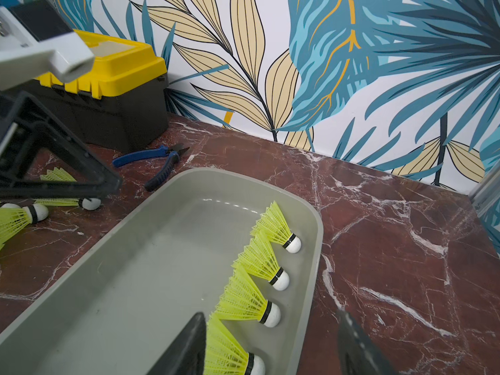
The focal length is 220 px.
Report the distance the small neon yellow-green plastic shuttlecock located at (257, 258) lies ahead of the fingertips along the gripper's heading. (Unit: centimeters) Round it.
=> 17 centimeters
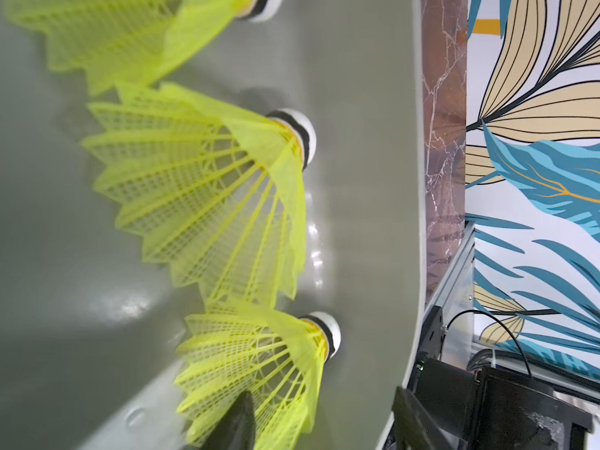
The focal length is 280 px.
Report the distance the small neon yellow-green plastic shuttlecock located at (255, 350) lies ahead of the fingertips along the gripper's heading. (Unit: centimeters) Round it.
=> 3 centimeters
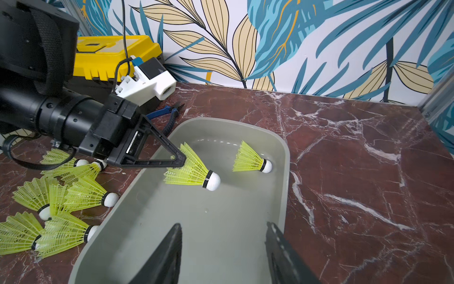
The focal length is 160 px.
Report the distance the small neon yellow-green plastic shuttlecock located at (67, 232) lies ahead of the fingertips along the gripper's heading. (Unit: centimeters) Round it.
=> 12 centimeters
